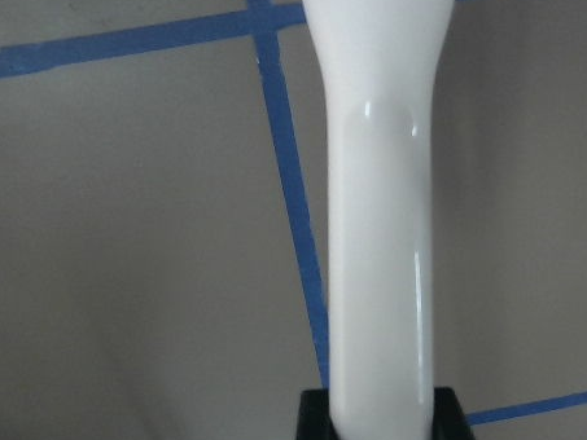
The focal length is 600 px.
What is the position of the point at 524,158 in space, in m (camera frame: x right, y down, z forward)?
(0.108, -0.029, 0.276)

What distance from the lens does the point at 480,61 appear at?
0.827ft

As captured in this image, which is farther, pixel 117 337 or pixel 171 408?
pixel 171 408

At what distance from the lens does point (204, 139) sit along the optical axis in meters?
0.262

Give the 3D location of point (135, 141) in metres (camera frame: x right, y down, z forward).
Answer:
(-0.067, -0.033, 0.261)

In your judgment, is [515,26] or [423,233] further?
[515,26]

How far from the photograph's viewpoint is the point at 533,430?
0.362 m

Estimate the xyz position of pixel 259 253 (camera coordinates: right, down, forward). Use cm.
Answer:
(-1.6, 1.6, 29.1)

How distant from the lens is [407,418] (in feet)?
0.425

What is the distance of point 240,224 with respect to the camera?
283 millimetres

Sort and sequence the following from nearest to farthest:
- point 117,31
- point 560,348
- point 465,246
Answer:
point 117,31
point 465,246
point 560,348

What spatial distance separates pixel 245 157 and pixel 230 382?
0.431 feet

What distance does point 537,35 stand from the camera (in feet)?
0.815

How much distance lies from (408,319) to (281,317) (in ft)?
0.606

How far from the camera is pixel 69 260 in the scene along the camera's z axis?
0.286 meters

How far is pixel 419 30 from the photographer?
13.1cm

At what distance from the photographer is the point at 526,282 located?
310mm

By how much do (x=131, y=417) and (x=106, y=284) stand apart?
0.088 metres

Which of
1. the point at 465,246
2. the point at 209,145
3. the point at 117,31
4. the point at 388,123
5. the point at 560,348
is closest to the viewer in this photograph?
the point at 388,123

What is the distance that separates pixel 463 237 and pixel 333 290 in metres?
0.175

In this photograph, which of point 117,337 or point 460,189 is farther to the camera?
point 117,337

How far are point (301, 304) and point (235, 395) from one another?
0.069 meters

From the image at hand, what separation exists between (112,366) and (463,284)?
0.186m
